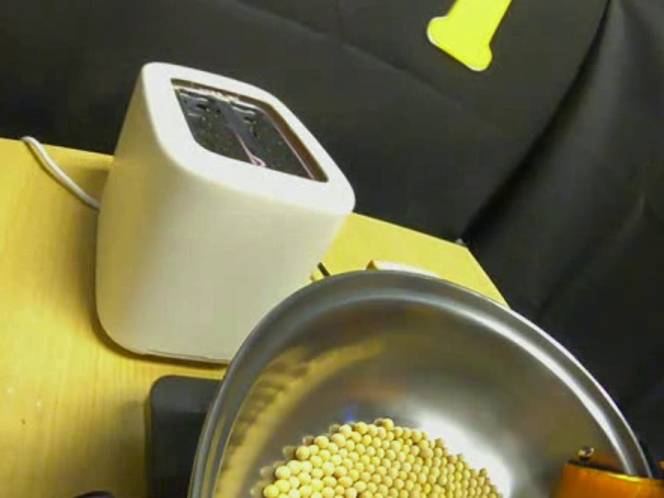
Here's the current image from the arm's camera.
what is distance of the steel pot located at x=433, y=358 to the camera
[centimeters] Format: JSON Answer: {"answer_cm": 25.0}
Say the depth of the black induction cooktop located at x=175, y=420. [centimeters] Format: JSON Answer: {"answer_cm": 22.1}
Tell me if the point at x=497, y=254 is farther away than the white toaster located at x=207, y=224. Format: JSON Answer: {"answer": true}
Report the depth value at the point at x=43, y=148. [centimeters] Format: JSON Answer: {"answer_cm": 47.9}
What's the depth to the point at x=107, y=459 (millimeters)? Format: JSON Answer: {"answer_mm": 231}
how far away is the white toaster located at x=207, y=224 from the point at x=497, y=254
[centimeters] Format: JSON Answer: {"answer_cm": 89.7}
